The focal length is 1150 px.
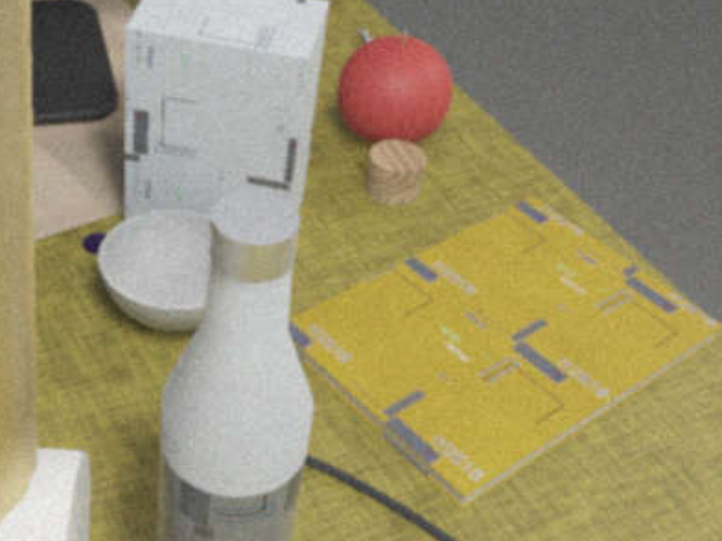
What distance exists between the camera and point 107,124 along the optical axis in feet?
2.678

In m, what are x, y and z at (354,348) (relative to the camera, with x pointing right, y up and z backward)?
(-0.004, -0.045, -0.663)

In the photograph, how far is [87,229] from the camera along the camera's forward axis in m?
0.727

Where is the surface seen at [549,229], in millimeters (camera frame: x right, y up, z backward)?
(122, 27, -773)

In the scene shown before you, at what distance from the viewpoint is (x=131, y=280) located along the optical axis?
26.92 inches

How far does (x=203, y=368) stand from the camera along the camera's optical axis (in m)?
0.419

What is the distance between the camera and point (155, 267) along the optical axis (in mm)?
697

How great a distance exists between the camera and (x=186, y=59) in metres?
0.645

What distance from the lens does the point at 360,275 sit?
72.9 cm

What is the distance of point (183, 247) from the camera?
701 mm

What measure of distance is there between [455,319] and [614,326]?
0.095 m

